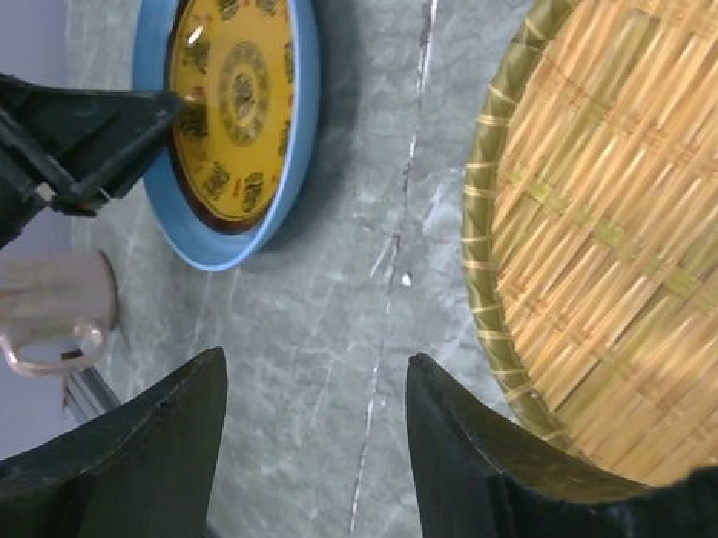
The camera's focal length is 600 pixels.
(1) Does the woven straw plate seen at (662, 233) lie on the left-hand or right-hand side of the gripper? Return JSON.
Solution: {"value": "right"}
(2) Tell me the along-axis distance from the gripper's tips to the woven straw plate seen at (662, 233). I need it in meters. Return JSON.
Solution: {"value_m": 0.031}
